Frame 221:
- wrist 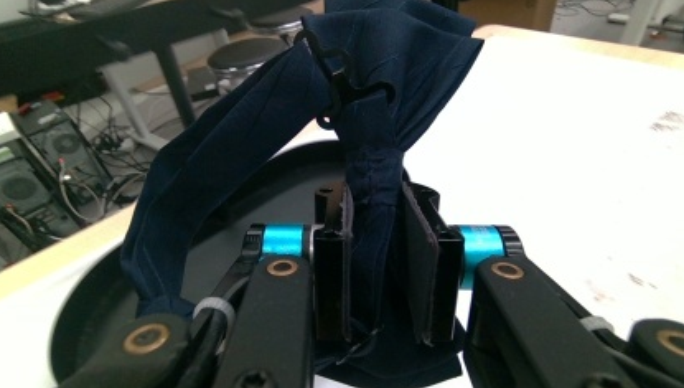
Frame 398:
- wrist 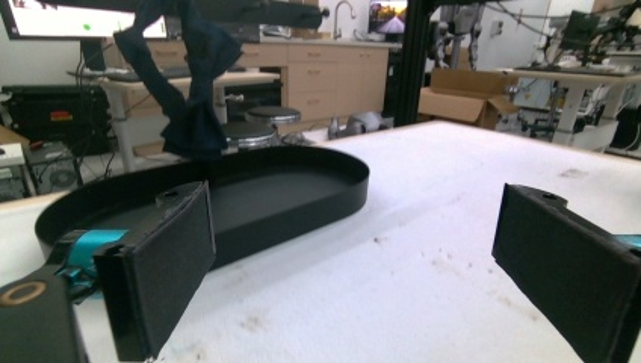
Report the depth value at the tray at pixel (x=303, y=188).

The depth is 37.9 cm.

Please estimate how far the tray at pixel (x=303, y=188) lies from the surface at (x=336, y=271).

15.3 cm or so.

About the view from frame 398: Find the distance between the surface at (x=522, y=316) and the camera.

I'd say 20.5 cm.

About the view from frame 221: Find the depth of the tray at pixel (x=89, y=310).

Close to 27.3 cm.

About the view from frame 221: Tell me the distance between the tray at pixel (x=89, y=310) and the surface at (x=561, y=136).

It comes to 47.7 cm.

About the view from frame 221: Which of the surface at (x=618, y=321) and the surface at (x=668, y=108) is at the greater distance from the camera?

Probably the surface at (x=668, y=108).

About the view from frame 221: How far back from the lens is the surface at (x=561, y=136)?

39.2 cm or so.

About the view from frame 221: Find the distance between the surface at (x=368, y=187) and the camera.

It's 9.3 cm away.

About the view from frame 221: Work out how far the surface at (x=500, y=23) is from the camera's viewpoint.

195.6 cm or so.

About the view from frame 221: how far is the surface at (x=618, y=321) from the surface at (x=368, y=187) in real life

I'd say 23.9 cm.

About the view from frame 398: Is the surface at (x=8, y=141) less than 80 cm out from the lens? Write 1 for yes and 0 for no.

0

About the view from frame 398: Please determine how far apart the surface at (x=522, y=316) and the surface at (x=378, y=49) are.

roughly 375.5 cm

